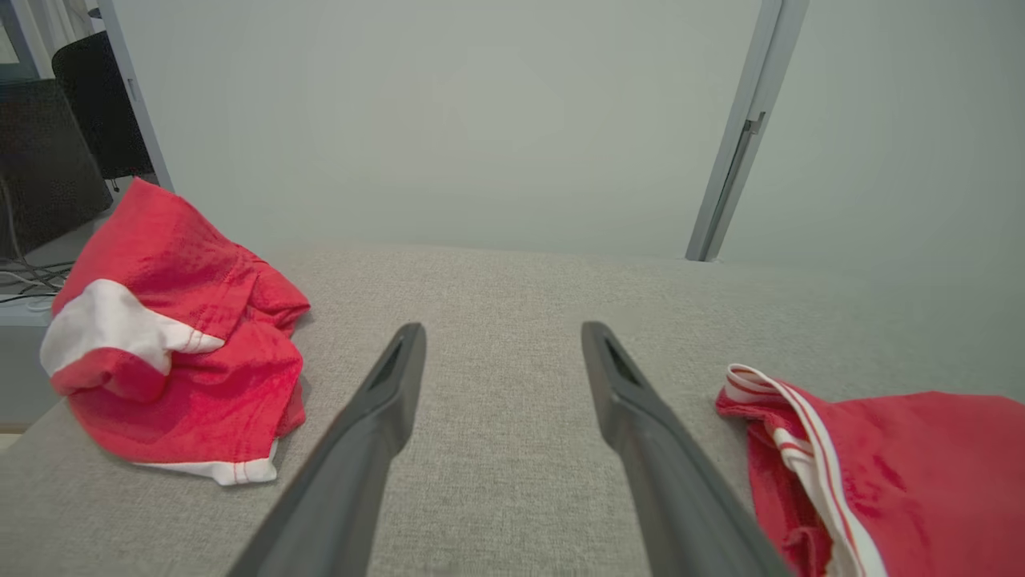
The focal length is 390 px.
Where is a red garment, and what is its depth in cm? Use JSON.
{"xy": [172, 359], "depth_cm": 20.8}
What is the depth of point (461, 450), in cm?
21.1
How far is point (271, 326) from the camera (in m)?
0.258
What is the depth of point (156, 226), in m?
0.216
